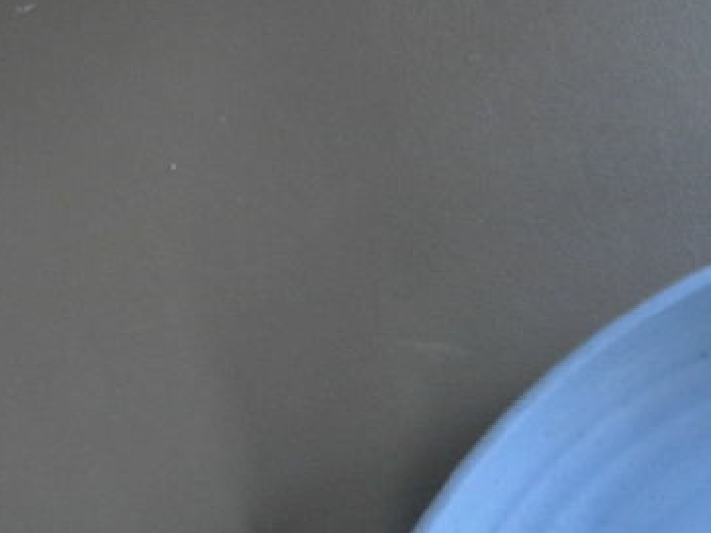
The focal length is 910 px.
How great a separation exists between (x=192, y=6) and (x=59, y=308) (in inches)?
2.44

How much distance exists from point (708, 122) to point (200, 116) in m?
0.100

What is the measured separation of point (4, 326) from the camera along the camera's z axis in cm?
16.7

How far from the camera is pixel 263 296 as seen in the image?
17.3 cm

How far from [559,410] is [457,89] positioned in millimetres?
64

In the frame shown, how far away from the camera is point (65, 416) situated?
0.169 m

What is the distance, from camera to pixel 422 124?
0.176 m

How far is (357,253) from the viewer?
175mm

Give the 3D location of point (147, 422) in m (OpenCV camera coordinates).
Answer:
(-0.039, 0.029, 0.171)

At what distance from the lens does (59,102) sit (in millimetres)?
167

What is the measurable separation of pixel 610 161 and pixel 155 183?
8.9cm

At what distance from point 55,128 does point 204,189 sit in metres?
0.030

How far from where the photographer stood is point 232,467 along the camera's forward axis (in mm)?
173

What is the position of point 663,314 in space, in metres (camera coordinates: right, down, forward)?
(0.052, 0.008, 0.157)

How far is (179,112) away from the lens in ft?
0.558

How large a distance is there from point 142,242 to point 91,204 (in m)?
0.012

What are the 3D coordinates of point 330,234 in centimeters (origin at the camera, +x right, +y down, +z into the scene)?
(-0.5, -0.6, 17.4)

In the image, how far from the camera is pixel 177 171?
170mm
